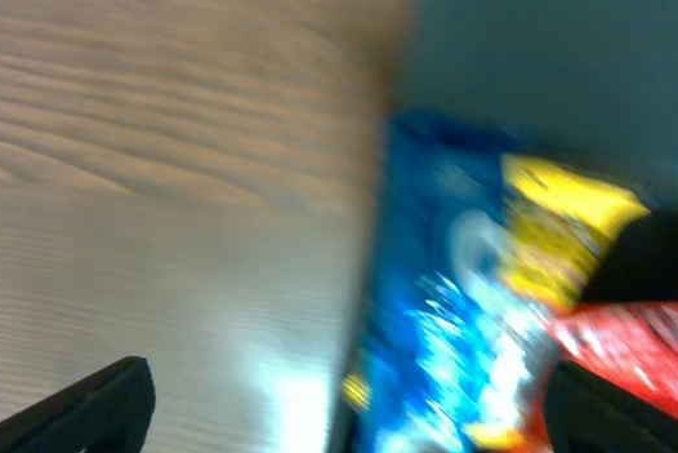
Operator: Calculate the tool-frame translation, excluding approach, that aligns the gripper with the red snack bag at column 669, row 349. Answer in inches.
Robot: 5.5 in right, then 2.0 in down
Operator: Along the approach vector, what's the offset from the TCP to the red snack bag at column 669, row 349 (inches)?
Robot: 2.6 in
